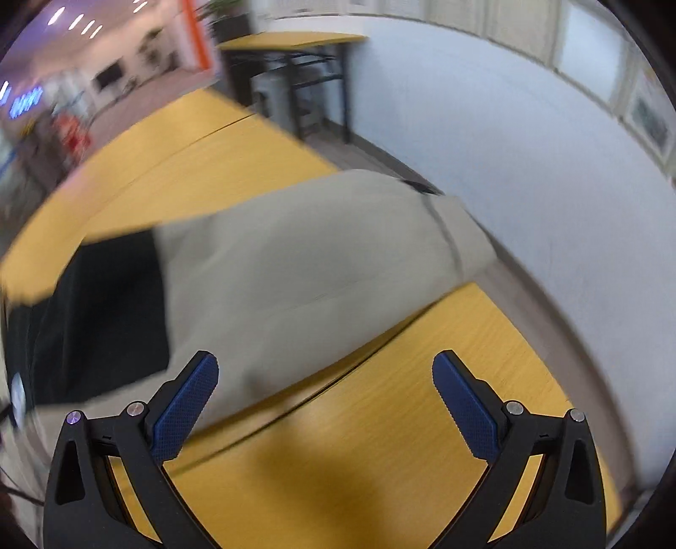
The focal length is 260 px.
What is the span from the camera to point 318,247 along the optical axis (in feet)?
0.63

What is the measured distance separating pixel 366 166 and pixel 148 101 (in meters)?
4.62

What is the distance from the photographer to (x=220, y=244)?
0.21 meters

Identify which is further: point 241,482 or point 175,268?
point 175,268

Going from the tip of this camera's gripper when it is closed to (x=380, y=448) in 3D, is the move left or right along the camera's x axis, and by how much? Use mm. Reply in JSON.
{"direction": "right", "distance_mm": 32}

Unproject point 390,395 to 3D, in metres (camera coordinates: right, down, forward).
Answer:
(0.040, 0.073, 0.146)

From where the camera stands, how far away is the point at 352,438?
13.5 cm

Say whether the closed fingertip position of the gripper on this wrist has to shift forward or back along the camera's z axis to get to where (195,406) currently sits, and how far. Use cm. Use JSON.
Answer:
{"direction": "back", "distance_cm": 4.6}

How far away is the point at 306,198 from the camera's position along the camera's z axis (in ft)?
0.71

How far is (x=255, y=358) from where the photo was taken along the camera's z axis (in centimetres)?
15.5

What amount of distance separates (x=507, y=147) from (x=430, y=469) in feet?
3.31

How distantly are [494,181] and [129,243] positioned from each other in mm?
1119

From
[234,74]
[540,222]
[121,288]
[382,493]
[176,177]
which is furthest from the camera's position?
[234,74]

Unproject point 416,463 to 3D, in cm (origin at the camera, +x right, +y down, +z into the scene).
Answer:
(5.5, 11.3, 12.2)

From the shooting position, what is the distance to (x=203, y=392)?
0.301 ft

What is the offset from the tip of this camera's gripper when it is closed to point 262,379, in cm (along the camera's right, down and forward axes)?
(-4.1, 2.7, 2.3)

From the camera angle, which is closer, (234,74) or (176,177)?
(176,177)

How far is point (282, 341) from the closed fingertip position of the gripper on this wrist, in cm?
4.0

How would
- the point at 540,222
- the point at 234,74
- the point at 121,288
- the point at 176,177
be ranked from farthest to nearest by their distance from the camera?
1. the point at 234,74
2. the point at 540,222
3. the point at 176,177
4. the point at 121,288

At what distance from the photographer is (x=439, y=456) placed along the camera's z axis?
12.2cm

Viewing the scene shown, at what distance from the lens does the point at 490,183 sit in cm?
85.3

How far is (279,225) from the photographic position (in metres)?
0.20

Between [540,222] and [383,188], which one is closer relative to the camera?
[383,188]

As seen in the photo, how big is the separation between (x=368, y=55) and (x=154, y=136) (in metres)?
1.10

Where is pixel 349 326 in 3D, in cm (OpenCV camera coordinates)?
(1.5, 3.1, 16.2)

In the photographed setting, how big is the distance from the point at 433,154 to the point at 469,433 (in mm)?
1226

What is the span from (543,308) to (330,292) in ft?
3.87
